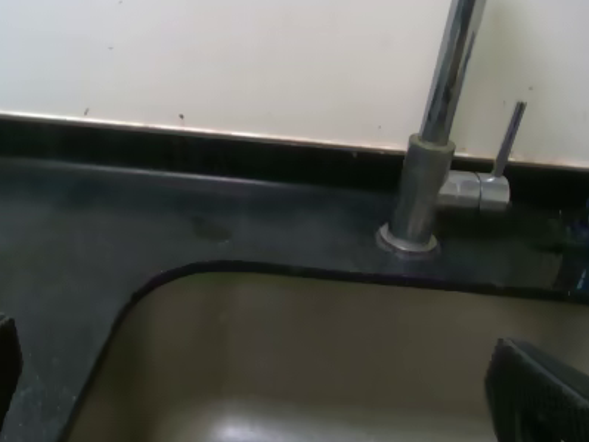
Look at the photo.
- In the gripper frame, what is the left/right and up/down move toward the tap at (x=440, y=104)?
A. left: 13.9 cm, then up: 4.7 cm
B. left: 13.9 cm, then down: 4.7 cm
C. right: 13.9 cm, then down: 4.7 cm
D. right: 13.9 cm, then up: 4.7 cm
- C. right: 13.9 cm, then down: 4.7 cm
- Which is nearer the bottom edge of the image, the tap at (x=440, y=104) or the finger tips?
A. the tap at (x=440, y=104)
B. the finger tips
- B. the finger tips
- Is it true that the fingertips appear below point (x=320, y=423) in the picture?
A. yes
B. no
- B. no
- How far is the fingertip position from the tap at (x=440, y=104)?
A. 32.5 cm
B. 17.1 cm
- A. 32.5 cm
